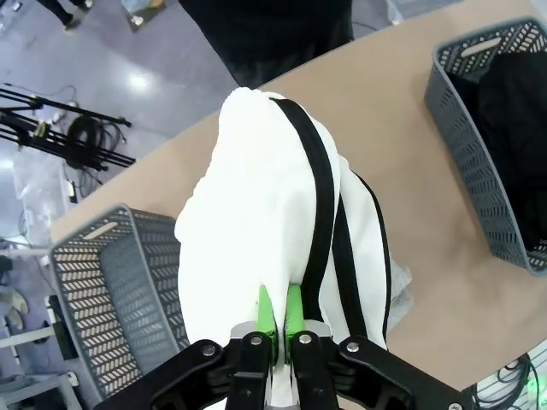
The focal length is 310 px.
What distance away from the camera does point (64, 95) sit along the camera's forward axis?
1.838m

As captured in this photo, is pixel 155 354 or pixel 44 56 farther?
pixel 44 56

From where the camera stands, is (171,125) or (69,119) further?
(69,119)

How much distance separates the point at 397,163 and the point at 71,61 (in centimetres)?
251.2

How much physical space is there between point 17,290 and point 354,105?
9.327 ft

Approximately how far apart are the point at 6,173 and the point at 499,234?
3.202 meters

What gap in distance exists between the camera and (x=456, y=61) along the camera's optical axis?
342mm

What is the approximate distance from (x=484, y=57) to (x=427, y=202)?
24.7cm

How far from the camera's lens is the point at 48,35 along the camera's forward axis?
6.590 feet

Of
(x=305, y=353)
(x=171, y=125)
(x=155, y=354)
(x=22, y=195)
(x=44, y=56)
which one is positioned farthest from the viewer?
(x=44, y=56)

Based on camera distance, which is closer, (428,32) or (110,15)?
(428,32)

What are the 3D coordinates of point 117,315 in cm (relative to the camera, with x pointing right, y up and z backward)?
(-30.5, -21.6, -53.0)

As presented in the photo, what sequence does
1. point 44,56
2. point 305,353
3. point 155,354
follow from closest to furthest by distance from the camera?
point 305,353
point 155,354
point 44,56

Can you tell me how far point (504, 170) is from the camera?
300mm

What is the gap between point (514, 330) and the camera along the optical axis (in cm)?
35.3

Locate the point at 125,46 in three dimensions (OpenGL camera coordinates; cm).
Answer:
(-98.6, 107.1, -171.2)

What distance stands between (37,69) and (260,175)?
10.015ft

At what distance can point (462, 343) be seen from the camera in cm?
37.8

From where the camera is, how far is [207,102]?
1518 mm

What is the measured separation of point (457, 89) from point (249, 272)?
0.387m

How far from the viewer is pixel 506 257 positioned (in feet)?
1.058

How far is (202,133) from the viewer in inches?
20.06

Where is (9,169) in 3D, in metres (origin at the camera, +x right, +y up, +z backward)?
(-2.329, 0.324, -2.008)
